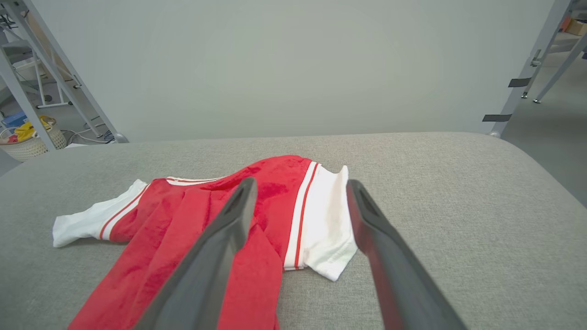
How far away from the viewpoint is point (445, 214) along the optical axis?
26.4 centimetres

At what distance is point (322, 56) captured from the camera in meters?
0.514

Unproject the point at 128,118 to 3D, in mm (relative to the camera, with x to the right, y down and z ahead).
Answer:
(-537, -148, 722)

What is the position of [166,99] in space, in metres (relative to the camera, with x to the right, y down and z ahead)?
(-0.369, -0.188, 0.650)

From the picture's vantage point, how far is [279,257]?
0.203 meters

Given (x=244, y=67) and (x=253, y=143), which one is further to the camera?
(x=244, y=67)

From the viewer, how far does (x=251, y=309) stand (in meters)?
0.172

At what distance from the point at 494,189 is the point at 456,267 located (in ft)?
0.482

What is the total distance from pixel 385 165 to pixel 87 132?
69.99 inches

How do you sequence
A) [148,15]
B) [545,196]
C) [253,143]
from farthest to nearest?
[148,15]
[253,143]
[545,196]

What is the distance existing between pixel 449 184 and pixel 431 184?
24mm

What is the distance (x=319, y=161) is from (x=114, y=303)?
0.291 metres

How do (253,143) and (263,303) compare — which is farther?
(253,143)

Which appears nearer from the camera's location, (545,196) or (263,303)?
(263,303)

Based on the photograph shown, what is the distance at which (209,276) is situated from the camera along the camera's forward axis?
0.205ft

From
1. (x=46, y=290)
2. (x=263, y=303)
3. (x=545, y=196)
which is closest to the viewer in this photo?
(x=263, y=303)

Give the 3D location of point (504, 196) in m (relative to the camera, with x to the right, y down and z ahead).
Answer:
(0.271, 0.042, 0.280)

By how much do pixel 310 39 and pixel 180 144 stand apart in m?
0.359

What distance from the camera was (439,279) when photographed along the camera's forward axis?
21.0cm

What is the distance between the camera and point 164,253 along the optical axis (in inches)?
7.69

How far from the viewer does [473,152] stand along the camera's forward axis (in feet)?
1.163

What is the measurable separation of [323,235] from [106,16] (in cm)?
70.5

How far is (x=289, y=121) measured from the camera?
64.0 centimetres
